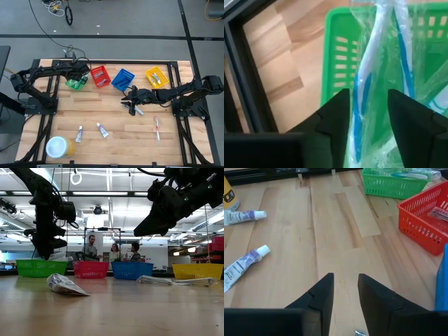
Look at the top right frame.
Query: If I want the fingers aimed exactly at the handle near (365, 85), how do I shift them without going forward? (Unit: mm) Reply in plain English.
Result: Move the gripper 3 mm left and 9 mm up.
Query: How far does the camera sit from the handle near (365, 85)? (Unit: mm) Reply in plain English.
Result: 107 mm from the camera.
